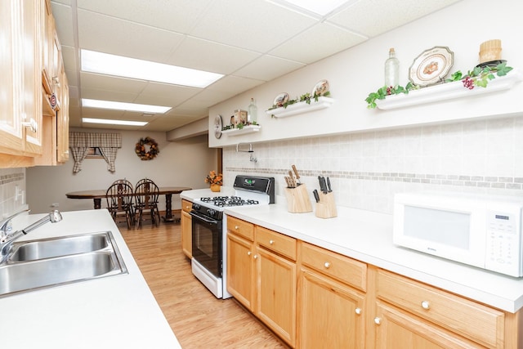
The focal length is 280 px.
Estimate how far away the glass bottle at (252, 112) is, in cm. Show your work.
Edges: (251, 97), (252, 124)
Actual size ~ 28.9 cm
Size in pixels = sqrt((252 - 251)**2 + (124 - 97)**2) = 27 px
Depth = focal length * actual size / size in pixels = 280 * 28.9 / 27 = 299.7 cm
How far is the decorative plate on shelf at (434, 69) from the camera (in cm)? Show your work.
Edges: (409, 67), (452, 67)
Actual size ~ 23.5 cm
Size in pixels = 452 - 409 = 43 px
Depth = focal length * actual size / size in pixels = 280 * 23.5 / 43 = 153.0 cm
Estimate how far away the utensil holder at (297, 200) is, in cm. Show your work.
Edges: (301, 183), (301, 213)
Actual size ~ 25.0 cm
Size in pixels = 213 - 183 = 30 px
Depth = focal length * actual size / size in pixels = 280 * 25.0 / 30 = 233.3 cm
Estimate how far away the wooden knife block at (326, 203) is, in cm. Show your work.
Edges: (327, 192), (327, 218)
Actual size ~ 19.8 cm
Size in pixels = 218 - 192 = 26 px
Depth = focal length * actual size / size in pixels = 280 * 19.8 / 26 = 213.2 cm
